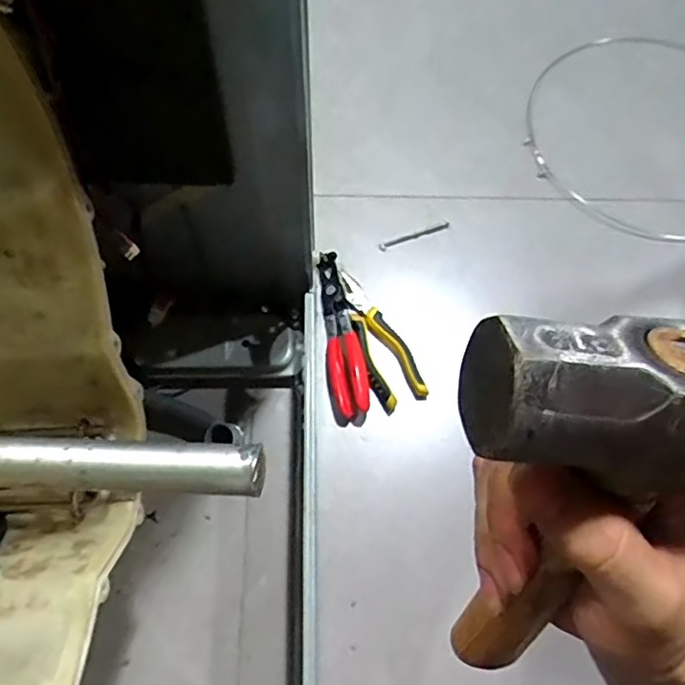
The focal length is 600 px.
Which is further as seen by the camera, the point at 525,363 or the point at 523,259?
the point at 523,259

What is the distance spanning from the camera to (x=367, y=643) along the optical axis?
2.038 feet

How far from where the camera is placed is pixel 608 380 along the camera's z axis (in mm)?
145

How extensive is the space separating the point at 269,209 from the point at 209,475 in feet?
1.466

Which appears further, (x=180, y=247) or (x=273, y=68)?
(x=180, y=247)

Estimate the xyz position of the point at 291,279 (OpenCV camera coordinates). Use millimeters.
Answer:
(-58, -71, 683)

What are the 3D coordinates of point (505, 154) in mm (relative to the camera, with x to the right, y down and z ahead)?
(244, -281, 895)

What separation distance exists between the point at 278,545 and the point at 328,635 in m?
0.106

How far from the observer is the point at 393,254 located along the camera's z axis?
2.618 feet

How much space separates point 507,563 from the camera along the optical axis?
202mm

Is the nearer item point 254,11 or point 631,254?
point 254,11

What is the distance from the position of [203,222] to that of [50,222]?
19.3cm

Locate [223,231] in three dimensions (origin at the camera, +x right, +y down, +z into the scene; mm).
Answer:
(-121, -114, 611)

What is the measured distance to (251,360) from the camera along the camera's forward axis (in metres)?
0.709

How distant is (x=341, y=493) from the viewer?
684mm

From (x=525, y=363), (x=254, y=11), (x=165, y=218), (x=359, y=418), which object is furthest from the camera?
(x=359, y=418)

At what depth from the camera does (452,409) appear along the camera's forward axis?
0.720 meters

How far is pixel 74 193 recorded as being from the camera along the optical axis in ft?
1.361

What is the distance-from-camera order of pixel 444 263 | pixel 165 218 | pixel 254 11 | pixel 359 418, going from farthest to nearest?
pixel 444 263 → pixel 359 418 → pixel 165 218 → pixel 254 11

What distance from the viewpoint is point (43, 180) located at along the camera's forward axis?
40.9 cm

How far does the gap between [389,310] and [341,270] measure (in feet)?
0.270

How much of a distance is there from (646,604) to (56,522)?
1.396 ft

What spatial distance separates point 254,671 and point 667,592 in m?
0.542
